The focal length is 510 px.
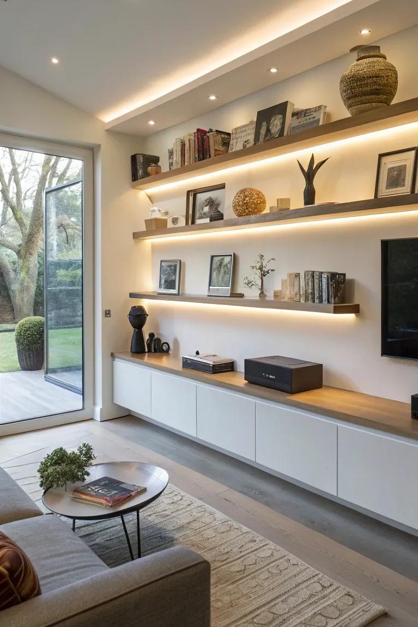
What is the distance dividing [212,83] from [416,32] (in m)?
1.42

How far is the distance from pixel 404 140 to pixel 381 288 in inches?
34.2

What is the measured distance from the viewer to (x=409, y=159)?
2859 mm

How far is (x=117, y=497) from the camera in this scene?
226 cm

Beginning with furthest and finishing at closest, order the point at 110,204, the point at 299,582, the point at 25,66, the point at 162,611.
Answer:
the point at 110,204
the point at 25,66
the point at 299,582
the point at 162,611

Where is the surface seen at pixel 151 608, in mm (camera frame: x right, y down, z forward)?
(-144, 727, 1320)

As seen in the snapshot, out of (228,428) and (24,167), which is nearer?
(228,428)

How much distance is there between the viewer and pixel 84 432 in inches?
179

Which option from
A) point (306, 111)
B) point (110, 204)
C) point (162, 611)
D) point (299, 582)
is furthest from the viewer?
point (110, 204)

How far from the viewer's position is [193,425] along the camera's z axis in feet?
13.0

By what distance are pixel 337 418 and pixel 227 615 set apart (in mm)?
1138

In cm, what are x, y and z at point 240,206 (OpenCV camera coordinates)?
(23, -79, 375)

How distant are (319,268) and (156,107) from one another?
1.95 m

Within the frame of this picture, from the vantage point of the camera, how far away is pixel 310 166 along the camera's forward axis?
3275 millimetres

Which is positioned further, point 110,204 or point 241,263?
point 110,204

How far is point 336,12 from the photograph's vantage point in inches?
108

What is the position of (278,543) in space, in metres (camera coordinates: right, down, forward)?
(0.35, 1.17, 2.73)

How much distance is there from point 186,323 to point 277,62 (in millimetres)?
2316

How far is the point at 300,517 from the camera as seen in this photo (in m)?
3.01

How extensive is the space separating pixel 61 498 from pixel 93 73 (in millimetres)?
3248

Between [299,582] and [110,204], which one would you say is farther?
[110,204]

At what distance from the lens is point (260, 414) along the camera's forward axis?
3344 millimetres

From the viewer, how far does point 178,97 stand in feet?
12.9
